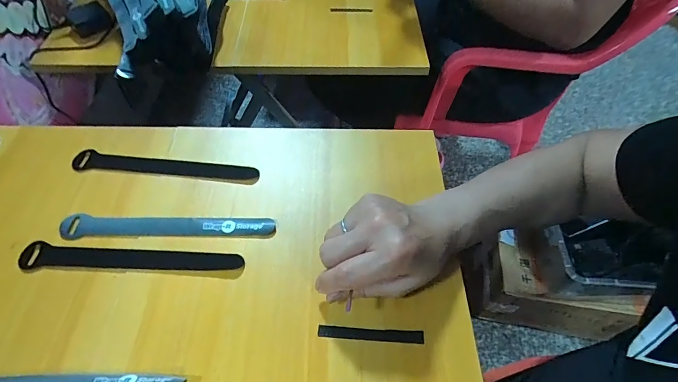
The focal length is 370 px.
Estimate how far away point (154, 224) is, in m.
0.348
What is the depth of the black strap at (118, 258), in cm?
33.2
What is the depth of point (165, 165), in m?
0.385
